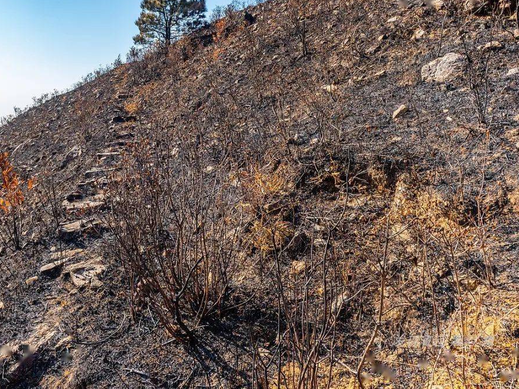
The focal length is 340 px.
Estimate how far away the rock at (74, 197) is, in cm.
479.7
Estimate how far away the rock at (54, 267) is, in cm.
337.1
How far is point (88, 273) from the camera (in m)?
3.117
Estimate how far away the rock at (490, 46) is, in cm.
399.0
